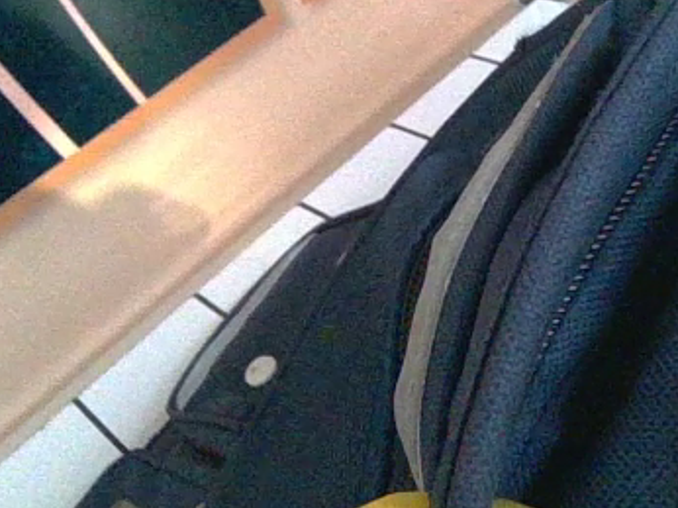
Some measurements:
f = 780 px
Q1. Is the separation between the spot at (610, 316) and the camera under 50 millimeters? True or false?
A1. false

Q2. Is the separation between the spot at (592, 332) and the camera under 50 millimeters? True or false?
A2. false

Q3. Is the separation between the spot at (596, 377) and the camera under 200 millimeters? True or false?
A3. true

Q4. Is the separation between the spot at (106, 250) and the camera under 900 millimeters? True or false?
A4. true

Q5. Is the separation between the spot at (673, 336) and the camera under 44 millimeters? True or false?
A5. false

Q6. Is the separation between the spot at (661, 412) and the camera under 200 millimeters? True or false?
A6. true

